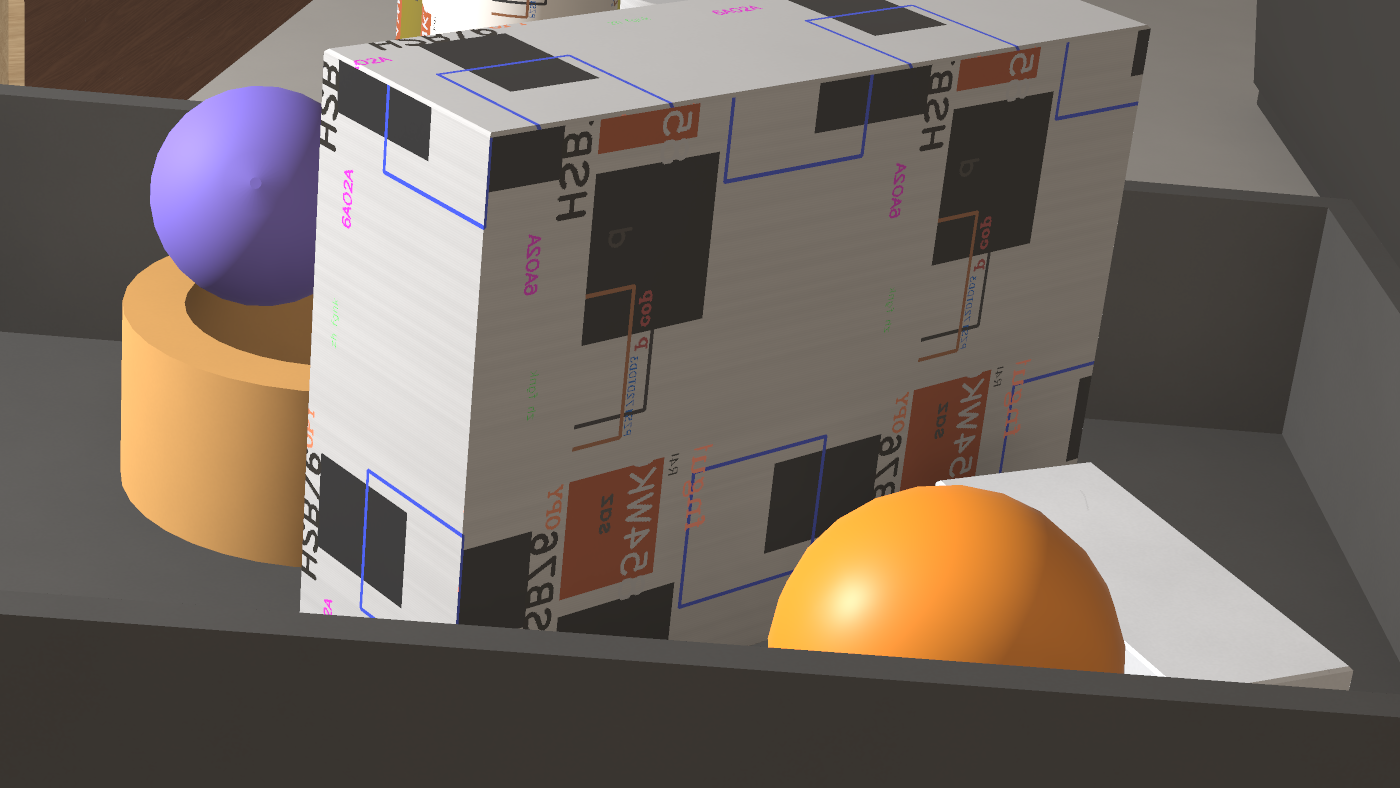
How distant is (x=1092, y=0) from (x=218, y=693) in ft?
2.73

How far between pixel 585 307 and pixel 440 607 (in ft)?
0.24

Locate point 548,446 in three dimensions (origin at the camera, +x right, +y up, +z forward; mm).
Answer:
(-33, -11, 590)

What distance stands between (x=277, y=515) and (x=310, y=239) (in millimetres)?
70

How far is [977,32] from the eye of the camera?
65.0 cm

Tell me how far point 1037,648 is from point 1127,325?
261mm

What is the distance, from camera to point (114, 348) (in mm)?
785

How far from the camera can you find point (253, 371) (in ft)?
2.18

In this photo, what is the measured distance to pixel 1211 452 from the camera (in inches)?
31.24

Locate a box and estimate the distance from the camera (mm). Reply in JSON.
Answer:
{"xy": [694, 295], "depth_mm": 602}

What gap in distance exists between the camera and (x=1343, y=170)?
98.4cm

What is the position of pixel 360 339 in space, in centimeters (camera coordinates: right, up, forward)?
(-7.5, 1.2, 60.0)

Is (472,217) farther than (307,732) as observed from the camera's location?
Yes

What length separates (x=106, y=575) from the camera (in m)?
0.66

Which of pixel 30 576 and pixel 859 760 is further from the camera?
pixel 30 576

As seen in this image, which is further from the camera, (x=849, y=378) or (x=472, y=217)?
(x=849, y=378)

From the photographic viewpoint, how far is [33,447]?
2.367 ft

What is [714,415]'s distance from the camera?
62.1cm
